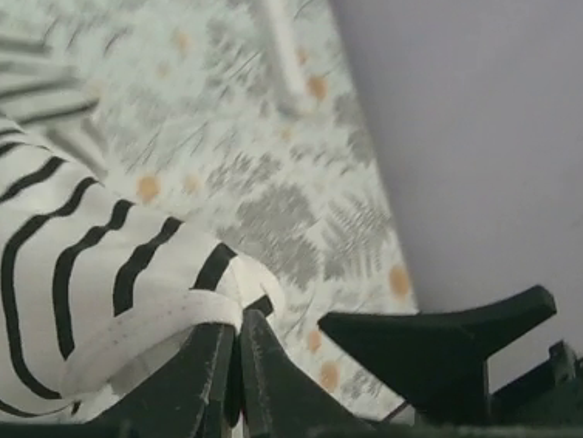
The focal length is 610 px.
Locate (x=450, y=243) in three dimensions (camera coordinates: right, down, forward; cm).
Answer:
(19.1, 3.0, 74.8)

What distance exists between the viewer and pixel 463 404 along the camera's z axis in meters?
0.324

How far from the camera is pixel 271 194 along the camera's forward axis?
1.903ft

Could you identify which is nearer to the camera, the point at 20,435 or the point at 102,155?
the point at 20,435

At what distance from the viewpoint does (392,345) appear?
33.9 cm

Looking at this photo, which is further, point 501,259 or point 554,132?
point 501,259

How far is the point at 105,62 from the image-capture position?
467 mm

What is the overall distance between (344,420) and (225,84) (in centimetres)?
51.1

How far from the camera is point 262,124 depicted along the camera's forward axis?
1.946ft

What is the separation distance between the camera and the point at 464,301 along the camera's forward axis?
29.44 inches

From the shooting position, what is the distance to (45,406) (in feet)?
0.689

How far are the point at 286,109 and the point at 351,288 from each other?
0.649 feet

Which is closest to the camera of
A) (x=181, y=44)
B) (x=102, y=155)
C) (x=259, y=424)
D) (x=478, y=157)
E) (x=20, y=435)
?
(x=20, y=435)

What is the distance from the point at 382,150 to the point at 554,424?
1.792ft

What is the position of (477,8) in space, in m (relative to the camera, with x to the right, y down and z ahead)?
(0.201, -0.228, 0.688)

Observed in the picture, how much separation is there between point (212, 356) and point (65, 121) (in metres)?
0.322

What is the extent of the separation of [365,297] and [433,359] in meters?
0.323

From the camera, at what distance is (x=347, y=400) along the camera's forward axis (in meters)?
0.595

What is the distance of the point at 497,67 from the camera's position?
68.5 cm

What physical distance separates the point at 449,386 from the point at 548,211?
40.1 cm

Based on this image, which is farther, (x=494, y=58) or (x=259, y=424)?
(x=494, y=58)

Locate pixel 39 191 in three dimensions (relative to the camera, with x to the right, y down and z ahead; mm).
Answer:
(-100, -11, 235)

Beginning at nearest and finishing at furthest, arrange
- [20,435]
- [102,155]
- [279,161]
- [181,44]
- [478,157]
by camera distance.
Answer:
[20,435] < [102,155] < [181,44] < [279,161] < [478,157]
